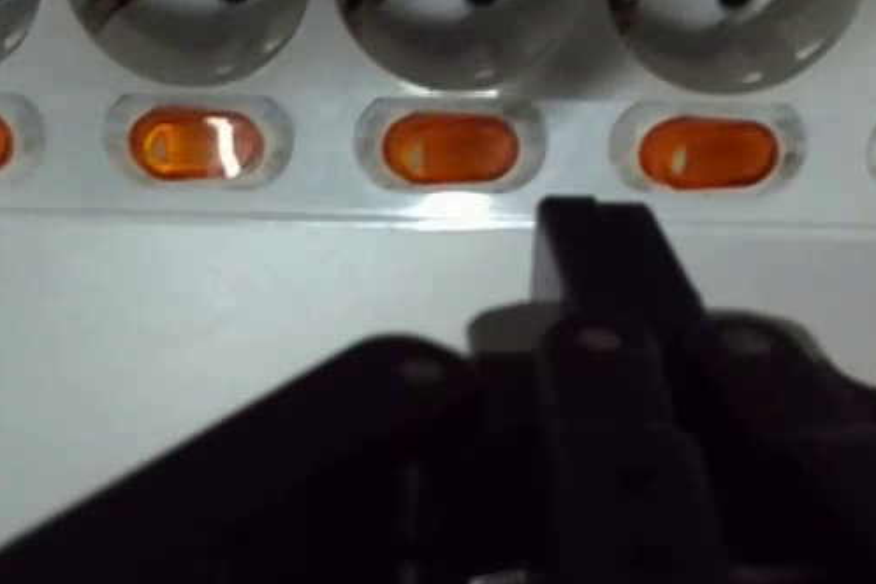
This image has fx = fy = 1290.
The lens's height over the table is 23.9 centimeters.
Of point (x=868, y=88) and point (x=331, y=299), point (x=868, y=88) is higher.
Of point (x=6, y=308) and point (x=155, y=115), point (x=6, y=308) is lower.
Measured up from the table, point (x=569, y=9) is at 4.3 centimeters.
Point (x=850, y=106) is 4.6 centimeters above the table.
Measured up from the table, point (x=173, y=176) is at 4.0 centimeters.
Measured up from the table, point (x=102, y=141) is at 3.9 centimeters.
